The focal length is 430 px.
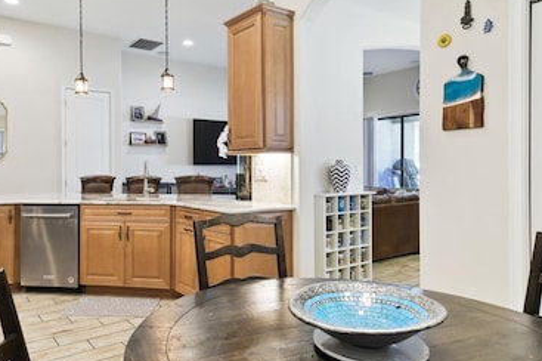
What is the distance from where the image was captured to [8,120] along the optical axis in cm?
578

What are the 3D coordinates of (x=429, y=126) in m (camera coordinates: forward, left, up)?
(2.73, -0.92, 0.32)

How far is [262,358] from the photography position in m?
1.04

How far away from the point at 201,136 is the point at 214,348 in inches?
300

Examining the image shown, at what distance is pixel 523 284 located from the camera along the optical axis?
7.75 ft

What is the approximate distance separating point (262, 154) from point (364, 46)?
1758 mm

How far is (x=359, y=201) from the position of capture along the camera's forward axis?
4.38m

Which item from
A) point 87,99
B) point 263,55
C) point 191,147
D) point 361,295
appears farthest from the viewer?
point 191,147

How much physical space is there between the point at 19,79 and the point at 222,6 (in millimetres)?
3103

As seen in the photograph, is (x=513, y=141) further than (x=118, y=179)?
No

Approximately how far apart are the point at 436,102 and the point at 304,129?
1.21 meters

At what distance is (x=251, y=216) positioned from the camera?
224 cm

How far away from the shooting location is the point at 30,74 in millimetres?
5969

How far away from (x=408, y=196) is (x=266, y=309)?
209 inches

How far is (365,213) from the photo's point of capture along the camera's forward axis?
4.50 meters

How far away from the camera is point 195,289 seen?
3762 millimetres

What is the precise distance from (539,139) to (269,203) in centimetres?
213

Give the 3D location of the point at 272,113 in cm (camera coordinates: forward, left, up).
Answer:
(359, 0, 56)

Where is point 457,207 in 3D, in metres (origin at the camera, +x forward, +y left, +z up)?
(2.62, -1.04, -0.15)

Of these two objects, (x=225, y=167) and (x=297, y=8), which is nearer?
(x=297, y=8)

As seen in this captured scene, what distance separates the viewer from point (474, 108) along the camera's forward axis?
2.49 m

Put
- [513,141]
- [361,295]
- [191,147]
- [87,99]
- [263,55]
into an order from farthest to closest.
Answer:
[191,147] > [87,99] > [263,55] > [513,141] > [361,295]

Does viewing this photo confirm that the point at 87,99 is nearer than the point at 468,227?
No
